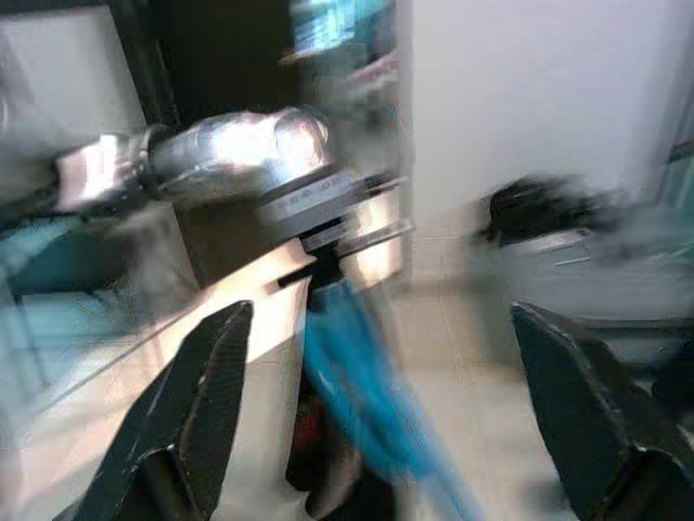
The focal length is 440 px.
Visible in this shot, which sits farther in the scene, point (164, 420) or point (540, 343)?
point (540, 343)

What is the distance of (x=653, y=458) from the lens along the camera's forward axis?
66 millimetres

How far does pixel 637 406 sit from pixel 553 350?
0.065ft

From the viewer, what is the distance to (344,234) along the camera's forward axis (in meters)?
0.315

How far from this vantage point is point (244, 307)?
0.109 meters

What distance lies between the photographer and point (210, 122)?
1.158 feet

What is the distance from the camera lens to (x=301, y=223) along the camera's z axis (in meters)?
0.310

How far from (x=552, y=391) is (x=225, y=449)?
0.069 meters

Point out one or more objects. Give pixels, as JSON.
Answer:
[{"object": "blue hanger", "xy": [358, 401]}]

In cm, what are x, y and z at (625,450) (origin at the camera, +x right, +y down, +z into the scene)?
(4.3, 3.1, 6.8)

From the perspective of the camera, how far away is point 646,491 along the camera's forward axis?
2.71 inches

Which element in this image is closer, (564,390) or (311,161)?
(564,390)

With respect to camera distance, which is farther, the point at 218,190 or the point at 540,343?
the point at 218,190

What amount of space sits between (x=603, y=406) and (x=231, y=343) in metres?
0.073

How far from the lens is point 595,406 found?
0.250ft

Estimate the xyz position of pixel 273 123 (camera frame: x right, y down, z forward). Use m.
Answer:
(-0.057, -0.102, 0.344)

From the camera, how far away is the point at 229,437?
0.297 ft

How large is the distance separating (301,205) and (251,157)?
0.068 metres
